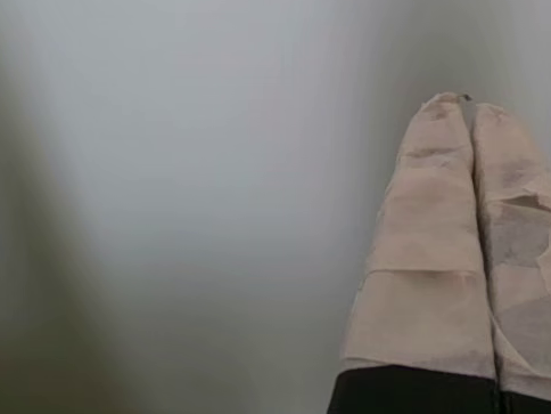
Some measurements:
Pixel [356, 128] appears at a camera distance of 639 mm.
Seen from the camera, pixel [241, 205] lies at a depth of 700 mm.
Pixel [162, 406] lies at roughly 879 mm from the camera.
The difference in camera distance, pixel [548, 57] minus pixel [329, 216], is -117 mm.
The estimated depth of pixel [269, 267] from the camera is 742 mm.
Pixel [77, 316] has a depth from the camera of 801 mm.
